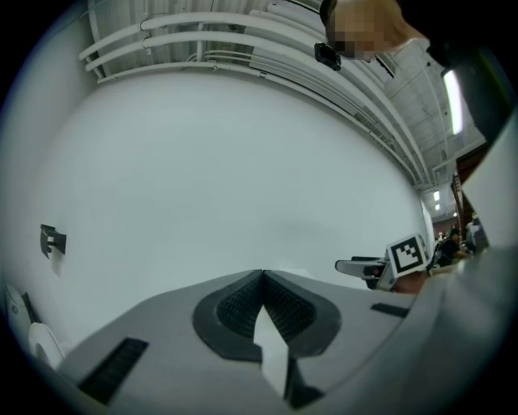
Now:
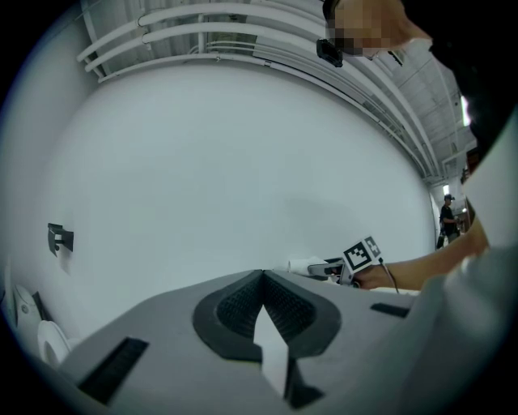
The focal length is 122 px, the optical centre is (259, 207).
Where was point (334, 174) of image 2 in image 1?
[323, 185]
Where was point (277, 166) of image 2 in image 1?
[266, 178]
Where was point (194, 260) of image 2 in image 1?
[185, 268]
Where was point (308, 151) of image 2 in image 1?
[298, 163]
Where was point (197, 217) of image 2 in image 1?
[188, 227]
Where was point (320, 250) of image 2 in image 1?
[308, 259]
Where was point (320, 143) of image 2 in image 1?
[309, 154]
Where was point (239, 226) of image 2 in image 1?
[228, 236]
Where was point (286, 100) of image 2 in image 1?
[279, 112]
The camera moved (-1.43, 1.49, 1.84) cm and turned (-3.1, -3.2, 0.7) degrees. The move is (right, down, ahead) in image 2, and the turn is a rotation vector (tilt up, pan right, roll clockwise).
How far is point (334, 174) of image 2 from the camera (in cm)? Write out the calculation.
Match in image 1: (323, 185)
Lens distortion: too large to triangulate
Depth ≈ 54.4 cm
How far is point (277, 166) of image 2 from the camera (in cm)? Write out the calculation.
Match in image 1: (266, 178)
Lens distortion: small
Without the rotation = (266, 178) rotated by (3.1, 3.2, -0.7) degrees = (273, 171)
Parallax in y = 171 - 166 = 5 px, too small to triangulate
Depth ≈ 47.6 cm
